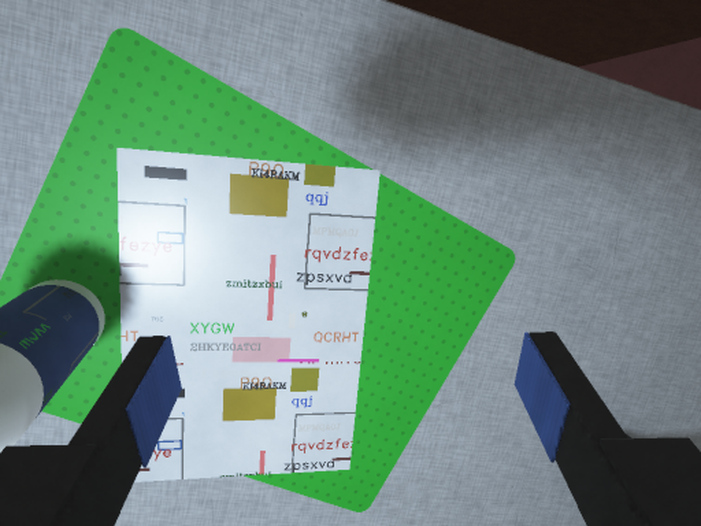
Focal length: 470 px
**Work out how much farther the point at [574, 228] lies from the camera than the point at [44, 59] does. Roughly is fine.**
~122 millimeters

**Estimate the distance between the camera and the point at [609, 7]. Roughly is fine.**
~762 millimeters

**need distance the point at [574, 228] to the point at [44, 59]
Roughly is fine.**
~469 millimeters

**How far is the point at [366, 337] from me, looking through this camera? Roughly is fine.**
~438 millimeters

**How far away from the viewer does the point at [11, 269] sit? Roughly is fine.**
~362 millimeters

